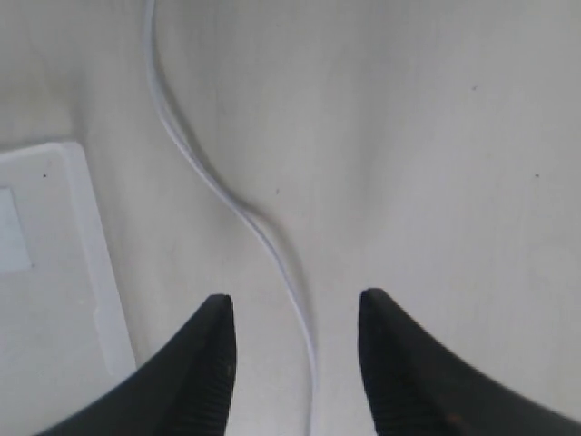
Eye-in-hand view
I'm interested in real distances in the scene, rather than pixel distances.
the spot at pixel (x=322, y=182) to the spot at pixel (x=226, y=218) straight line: 3.4 centimeters
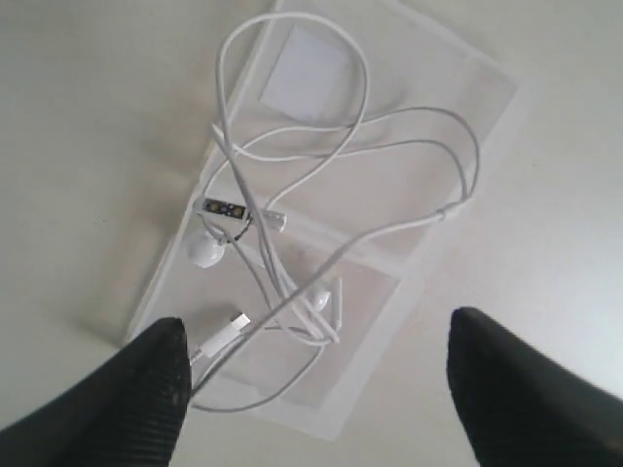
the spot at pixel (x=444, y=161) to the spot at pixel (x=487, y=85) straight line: 3.7 centimeters
